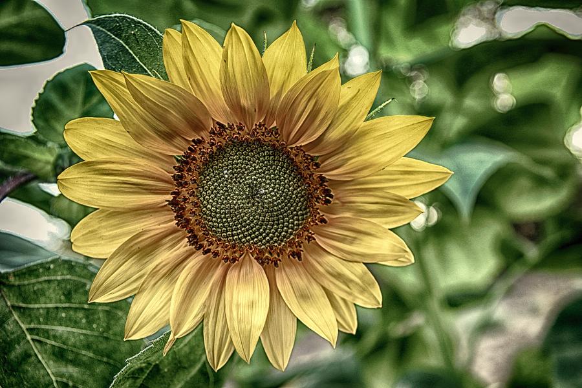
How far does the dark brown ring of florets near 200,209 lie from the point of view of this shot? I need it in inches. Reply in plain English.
Relative to the camera, the dark brown ring of florets near 200,209 sits at a depth of 15.1 inches.
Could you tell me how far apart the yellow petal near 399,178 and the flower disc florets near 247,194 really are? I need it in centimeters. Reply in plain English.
The 3D distance between the yellow petal near 399,178 and the flower disc florets near 247,194 comes to 6.6 centimeters.
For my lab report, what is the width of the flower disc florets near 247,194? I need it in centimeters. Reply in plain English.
The flower disc florets near 247,194 measures 6.6 centimeters across.
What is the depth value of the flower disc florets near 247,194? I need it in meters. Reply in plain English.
Seen from the camera, the flower disc florets near 247,194 lies at a depth of 0.384 meters.
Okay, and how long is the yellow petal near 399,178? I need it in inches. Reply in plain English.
The span of the yellow petal near 399,178 along its longest direction is 1.9 inches.
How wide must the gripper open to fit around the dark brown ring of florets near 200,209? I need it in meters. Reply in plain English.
Measured across, the dark brown ring of florets near 200,209 comes to 0.064 meters.
